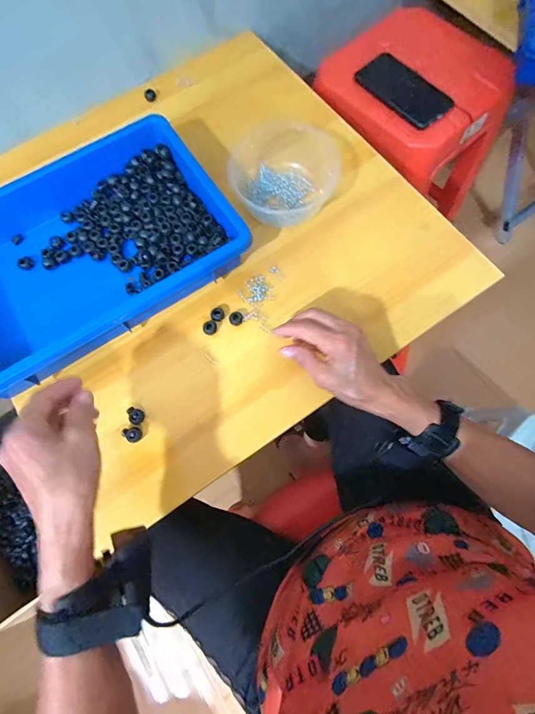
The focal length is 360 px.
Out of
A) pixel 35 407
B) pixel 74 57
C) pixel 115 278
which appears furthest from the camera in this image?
pixel 74 57

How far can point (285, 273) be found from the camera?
45.2cm

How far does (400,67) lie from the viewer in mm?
544

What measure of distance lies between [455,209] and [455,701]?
91.9 centimetres

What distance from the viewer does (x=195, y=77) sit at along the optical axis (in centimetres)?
54.7

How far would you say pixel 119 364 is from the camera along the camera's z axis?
42.4 centimetres

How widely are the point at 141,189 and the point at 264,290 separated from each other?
22.1 cm

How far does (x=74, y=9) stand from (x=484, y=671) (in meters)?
0.76

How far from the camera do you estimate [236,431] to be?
1.332ft

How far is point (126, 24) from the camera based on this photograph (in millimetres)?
487

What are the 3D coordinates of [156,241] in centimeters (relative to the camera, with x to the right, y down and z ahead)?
(-14.0, -14.6, 45.0)

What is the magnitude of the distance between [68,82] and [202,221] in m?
0.31

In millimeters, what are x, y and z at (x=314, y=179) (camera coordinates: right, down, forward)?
(63, -236, 472)

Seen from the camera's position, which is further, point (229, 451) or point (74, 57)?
point (74, 57)

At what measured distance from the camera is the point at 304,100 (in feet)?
1.70

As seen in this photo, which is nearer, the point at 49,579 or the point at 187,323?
the point at 49,579

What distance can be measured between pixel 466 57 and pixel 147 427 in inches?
27.43

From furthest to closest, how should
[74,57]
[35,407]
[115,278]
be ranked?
[74,57]
[115,278]
[35,407]

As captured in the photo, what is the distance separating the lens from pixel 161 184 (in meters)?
0.48

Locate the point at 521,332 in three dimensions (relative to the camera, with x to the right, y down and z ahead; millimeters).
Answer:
(658, -64, 922)

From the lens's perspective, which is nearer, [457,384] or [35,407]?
[35,407]

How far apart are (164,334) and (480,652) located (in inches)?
15.25

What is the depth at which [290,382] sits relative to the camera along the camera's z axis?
0.41 meters
